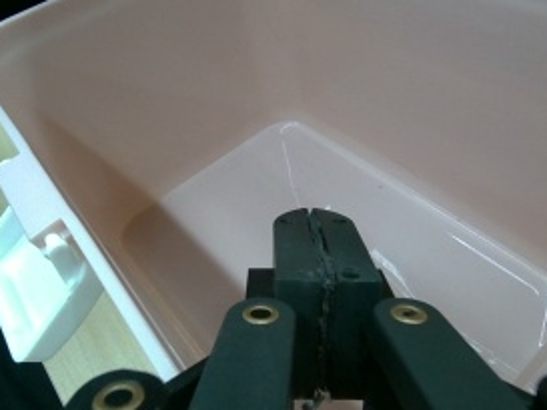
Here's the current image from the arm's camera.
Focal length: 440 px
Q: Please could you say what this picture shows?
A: It shows a black two-fingered gripper reaching into a pale pinkish plastic container.
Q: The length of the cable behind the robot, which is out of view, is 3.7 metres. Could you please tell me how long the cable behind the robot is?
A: The cable behind the robot is 3.7 metres long.
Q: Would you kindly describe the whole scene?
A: A black gripper with brass-coloured pivots points down into a pale pinkish plastic bin, its two fingers closed together. The bottom of the bin is shiny, with a shadow on its left side and some bright reflections on the right. Outside the bin on the left, there is a white plastic part above a light wood-like surface.
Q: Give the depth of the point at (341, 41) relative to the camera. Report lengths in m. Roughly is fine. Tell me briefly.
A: Depth: 0.22 m.
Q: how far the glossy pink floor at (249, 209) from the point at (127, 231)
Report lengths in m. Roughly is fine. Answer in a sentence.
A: I'd say 0.07 m.
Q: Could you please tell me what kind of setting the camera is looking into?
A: The camera is looking down into a pale pinkish plastic bin with smooth, slanted sides.
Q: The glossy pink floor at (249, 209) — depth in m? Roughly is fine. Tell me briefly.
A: Estimated at 0.26 m.
